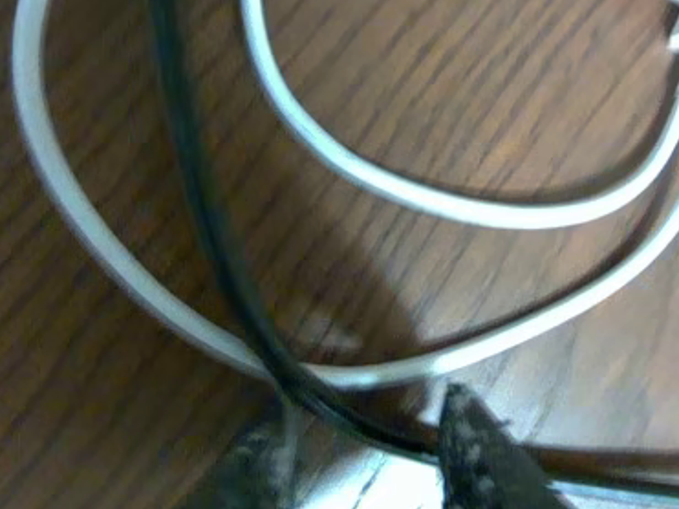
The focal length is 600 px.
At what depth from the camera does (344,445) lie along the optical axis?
105mm

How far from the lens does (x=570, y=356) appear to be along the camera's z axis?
11.4 centimetres

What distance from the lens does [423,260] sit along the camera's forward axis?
106mm

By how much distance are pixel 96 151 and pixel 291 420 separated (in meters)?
0.05

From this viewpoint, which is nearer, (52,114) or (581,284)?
(52,114)

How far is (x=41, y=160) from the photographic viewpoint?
0.09m

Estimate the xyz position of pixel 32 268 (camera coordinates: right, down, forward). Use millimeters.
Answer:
(-47, 2, 92)

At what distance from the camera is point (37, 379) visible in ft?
0.31

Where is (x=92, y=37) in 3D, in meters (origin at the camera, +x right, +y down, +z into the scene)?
(-0.038, -0.033, 0.091)

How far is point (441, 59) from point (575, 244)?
0.04 meters

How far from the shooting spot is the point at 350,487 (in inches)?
4.17

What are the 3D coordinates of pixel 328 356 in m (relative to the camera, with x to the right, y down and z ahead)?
(-0.002, 0.017, 0.103)

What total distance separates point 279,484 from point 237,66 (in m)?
0.07

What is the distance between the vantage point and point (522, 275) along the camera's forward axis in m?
0.11

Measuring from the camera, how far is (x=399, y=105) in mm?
102

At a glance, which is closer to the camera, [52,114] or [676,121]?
[52,114]

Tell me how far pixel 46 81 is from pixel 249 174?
0.03m

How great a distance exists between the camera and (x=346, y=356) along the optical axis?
0.341 feet

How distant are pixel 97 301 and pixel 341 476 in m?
0.05

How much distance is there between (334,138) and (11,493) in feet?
0.25
